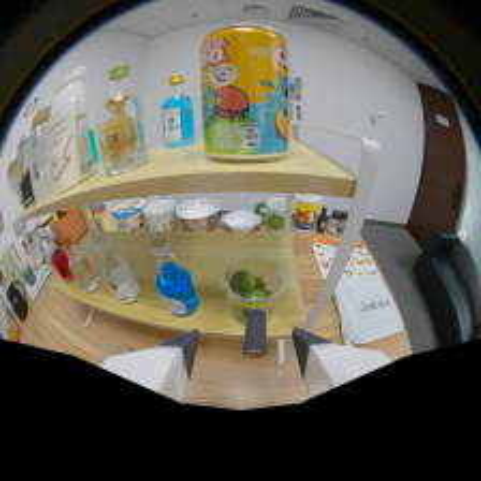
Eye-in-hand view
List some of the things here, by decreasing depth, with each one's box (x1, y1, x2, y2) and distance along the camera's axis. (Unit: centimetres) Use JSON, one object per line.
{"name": "white bowl", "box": [221, 210, 262, 234], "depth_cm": 62.3}
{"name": "white bowl", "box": [176, 198, 221, 230], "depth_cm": 61.8}
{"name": "clear glass bottle", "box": [316, 204, 329, 234], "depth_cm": 58.7}
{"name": "white mug", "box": [144, 200, 178, 232], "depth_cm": 56.0}
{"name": "wooden two-tier shelf", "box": [21, 140, 356, 339], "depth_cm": 29.4}
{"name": "clear glass bottle", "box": [94, 236, 140, 305], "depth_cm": 18.8}
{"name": "clear glass bottle", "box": [152, 240, 198, 318], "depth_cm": 17.6}
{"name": "green lime", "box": [230, 271, 256, 294], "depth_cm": 17.6}
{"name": "blue glass bottle", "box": [161, 75, 195, 148], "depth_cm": 17.3}
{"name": "green lime", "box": [247, 290, 266, 303], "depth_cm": 16.4}
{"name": "clear glass bottle", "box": [97, 64, 148, 176], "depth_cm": 9.7}

